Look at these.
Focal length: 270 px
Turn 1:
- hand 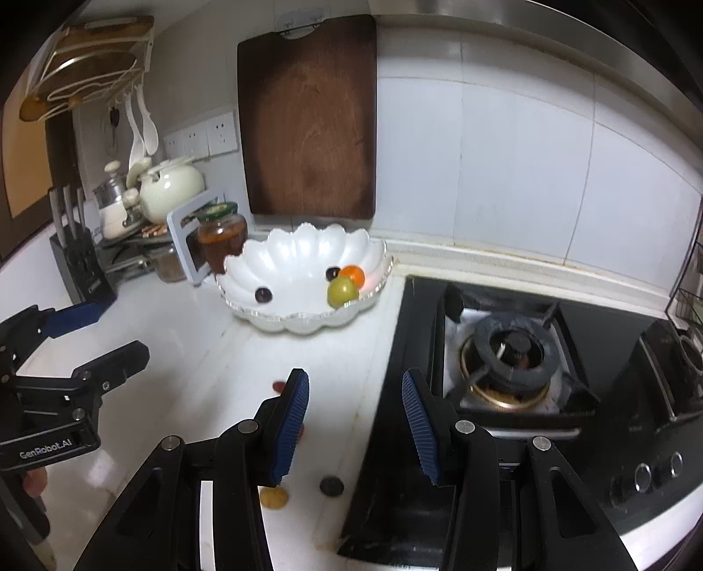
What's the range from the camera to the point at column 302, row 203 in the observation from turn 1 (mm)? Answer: Somewhere near 489 mm.
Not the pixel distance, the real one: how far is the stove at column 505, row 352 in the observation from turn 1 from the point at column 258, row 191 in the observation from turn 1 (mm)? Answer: Just about 518 mm.
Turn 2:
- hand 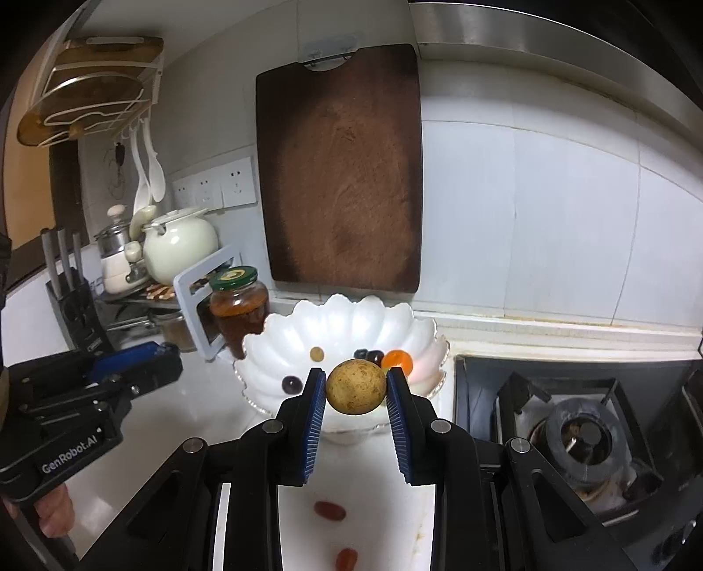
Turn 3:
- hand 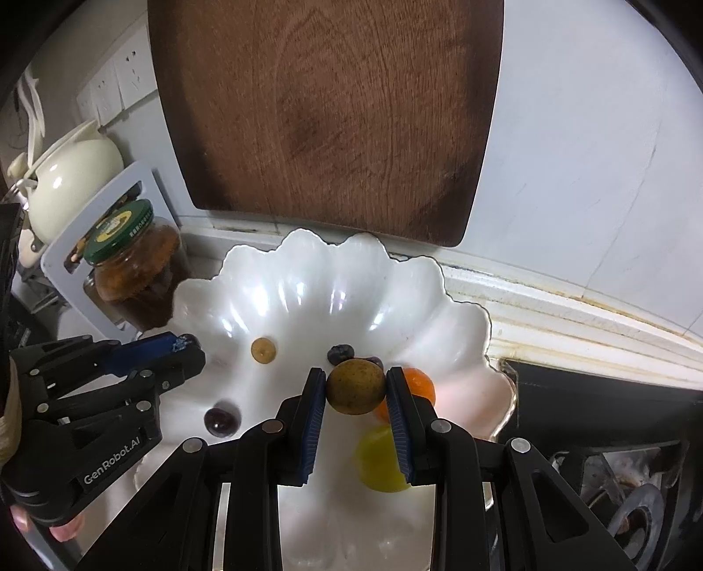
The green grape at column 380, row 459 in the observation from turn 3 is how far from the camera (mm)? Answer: Somewhere near 145 mm.
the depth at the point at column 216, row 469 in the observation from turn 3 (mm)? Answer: 62 mm, roughly.
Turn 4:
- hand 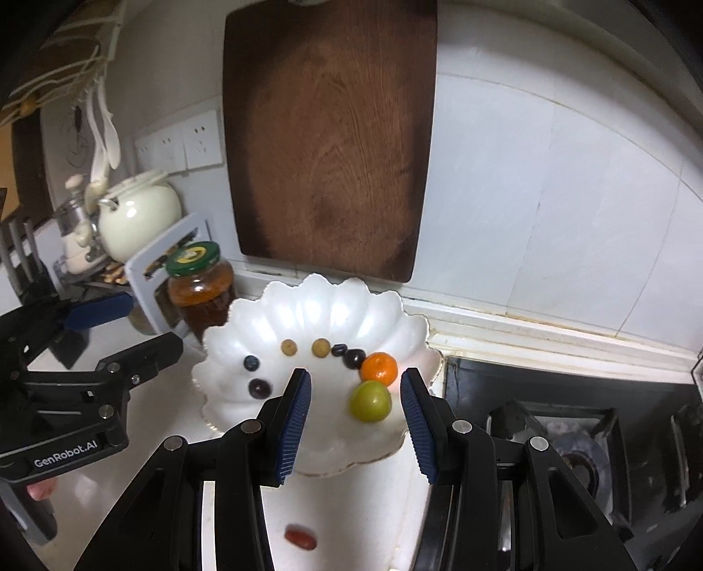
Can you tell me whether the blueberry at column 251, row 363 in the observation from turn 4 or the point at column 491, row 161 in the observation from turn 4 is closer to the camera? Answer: I'd say the point at column 491, row 161 in the observation from turn 4.
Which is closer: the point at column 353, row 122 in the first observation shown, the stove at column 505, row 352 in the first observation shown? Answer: That would be the stove at column 505, row 352 in the first observation shown.
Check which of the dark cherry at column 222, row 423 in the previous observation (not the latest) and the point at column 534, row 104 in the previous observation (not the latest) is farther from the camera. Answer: The dark cherry at column 222, row 423 in the previous observation (not the latest) is farther.
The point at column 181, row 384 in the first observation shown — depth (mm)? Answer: Roughly 308 mm.
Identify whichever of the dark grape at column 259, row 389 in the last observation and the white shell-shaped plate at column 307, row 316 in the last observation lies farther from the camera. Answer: My answer is the white shell-shaped plate.
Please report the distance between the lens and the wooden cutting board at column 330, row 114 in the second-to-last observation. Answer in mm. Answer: The wooden cutting board at column 330, row 114 in the second-to-last observation sits about 141 mm away.
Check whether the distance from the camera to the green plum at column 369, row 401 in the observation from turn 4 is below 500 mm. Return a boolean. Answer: True
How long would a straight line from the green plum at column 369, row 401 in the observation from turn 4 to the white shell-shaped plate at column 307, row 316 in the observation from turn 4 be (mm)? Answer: approx 174 mm
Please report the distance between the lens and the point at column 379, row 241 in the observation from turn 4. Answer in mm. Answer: The camera is 323 mm from the point at column 379, row 241 in the observation from turn 4.
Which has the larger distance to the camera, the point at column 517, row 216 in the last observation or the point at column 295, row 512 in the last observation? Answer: The point at column 517, row 216 in the last observation is further.
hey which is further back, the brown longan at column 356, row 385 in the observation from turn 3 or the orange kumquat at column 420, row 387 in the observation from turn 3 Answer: The more distant is the orange kumquat.
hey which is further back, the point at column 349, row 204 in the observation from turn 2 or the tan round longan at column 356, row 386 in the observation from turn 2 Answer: The point at column 349, row 204 in the observation from turn 2 is more distant.
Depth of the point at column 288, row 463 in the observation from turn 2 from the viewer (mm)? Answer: Estimated at 67 mm.
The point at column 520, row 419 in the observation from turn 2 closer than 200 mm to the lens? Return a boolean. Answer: False
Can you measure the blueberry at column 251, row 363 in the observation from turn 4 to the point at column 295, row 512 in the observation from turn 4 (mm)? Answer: Just about 194 mm.
